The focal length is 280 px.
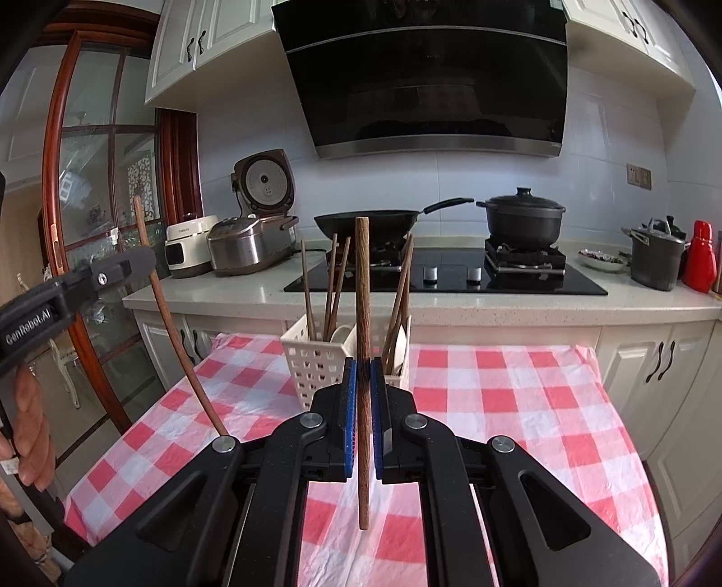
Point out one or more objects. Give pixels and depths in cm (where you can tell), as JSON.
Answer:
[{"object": "grey pot", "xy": [657, 260]}, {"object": "small white appliance", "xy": [187, 246], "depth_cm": 89.9}, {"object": "white perforated utensil basket", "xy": [312, 361], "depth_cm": 32.3}, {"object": "red flask", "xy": [700, 258]}, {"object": "wok", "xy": [375, 224]}, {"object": "black hob", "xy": [447, 276], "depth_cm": 65.5}]

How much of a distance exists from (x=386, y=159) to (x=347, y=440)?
1.06m

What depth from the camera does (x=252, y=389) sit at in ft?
1.51

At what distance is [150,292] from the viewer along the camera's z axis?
2.738 ft

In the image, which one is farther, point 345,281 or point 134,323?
point 134,323

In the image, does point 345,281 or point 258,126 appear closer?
point 345,281

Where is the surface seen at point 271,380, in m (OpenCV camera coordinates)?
(-0.167, 0.152, 0.480)

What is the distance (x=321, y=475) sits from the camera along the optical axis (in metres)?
0.06

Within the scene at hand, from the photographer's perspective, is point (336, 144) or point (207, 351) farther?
point (336, 144)

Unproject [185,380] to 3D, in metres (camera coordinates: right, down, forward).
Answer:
(-0.369, 0.171, 0.477)

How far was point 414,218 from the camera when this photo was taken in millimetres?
729

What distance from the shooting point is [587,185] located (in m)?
0.78

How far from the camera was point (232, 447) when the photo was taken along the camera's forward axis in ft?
0.20

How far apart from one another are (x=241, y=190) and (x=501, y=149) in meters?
1.02

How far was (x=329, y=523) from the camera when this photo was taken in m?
0.22

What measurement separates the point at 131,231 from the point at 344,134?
1.09 meters

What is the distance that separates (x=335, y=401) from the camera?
9.1 cm

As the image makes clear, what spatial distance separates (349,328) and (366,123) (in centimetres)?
76.0
